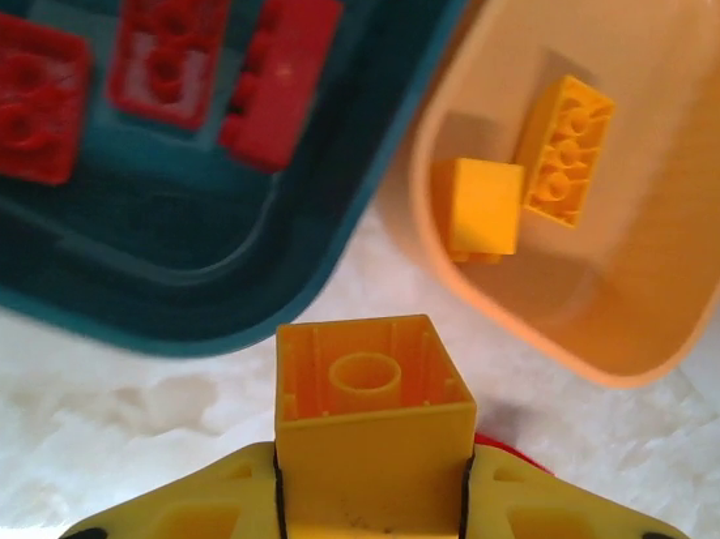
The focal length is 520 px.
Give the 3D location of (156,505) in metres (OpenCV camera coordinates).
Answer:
(-0.028, 0.032, 0.068)

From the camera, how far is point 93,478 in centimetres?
20.5

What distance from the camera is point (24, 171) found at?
16.8cm

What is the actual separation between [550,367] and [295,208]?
0.169 meters

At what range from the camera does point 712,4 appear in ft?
0.933

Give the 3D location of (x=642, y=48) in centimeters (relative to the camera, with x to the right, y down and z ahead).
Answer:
(15.3, -11.9, 27.7)

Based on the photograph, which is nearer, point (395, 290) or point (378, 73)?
point (378, 73)

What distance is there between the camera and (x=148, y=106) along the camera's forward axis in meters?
0.181

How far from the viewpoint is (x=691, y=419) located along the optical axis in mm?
324

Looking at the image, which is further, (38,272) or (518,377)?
(518,377)

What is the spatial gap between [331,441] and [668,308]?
0.720ft

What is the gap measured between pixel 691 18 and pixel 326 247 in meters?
0.266

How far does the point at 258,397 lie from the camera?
22.5cm

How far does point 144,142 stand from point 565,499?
0.189m

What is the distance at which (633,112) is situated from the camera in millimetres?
279

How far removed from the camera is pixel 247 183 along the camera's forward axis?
213 millimetres

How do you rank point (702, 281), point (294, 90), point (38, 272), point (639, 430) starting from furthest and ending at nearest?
1. point (639, 430)
2. point (702, 281)
3. point (294, 90)
4. point (38, 272)

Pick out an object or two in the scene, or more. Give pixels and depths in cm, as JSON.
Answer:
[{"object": "yellow brick", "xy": [371, 449], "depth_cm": 8.0}]
